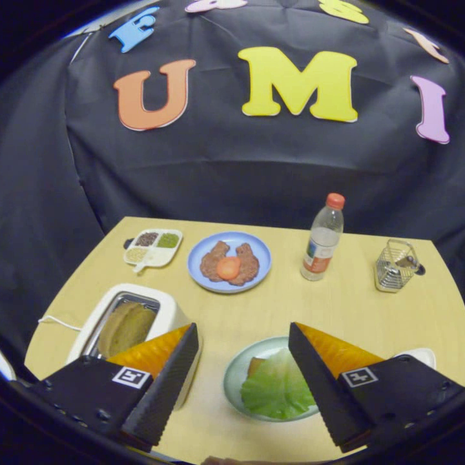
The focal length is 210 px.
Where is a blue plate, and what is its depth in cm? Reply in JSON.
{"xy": [232, 237], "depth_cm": 57.6}
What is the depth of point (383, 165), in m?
0.55
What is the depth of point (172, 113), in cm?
52.9
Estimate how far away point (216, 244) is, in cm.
55.5
